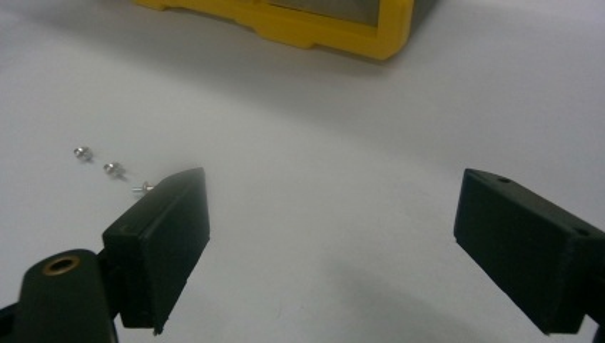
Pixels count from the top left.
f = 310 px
Question: From the camera, how far is the surface at [408, 167], in cm?
Answer: 17.6

Question: At what distance from the camera does the surface at [17, 147] appear, in cm?
Answer: 21.9

Question: Distance of the surface at [423, 162] from the lens, in cm?
Answer: 17.8

Question: Let me know whether the surface at [427, 202] is farther from the camera than 24 cm.
Answer: No.

Question: Report the depth value at the surface at [186, 113]. (in cm)
Answer: 22.4

